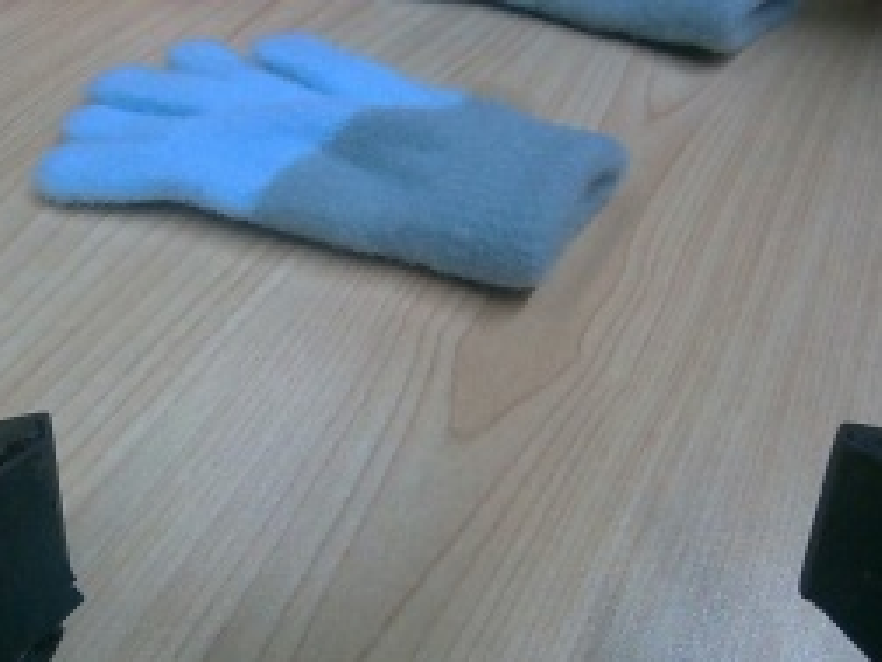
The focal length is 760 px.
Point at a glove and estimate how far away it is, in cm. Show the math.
Position in the image: (295, 141)
Edges: (90, 101), (602, 199)
Apparent size = sqrt((602 - 90)**2 + (199 - 101)**2) = 521 px
True size ~ 13.3 cm
Depth = focal length * true size / apparent size = 760 * 13.3 / 521 = 19.4 cm
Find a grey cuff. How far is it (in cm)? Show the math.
Position in the image: (460, 190)
Edges: (321, 151), (585, 217)
Apparent size = sqrt((585 - 321)**2 + (217 - 151)**2) = 272 px
True size ~ 6.3 cm
Depth = focal length * true size / apparent size = 760 * 6.3 / 272 = 17.6 cm
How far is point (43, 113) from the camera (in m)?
0.207
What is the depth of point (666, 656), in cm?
11.8
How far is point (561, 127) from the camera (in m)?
0.185
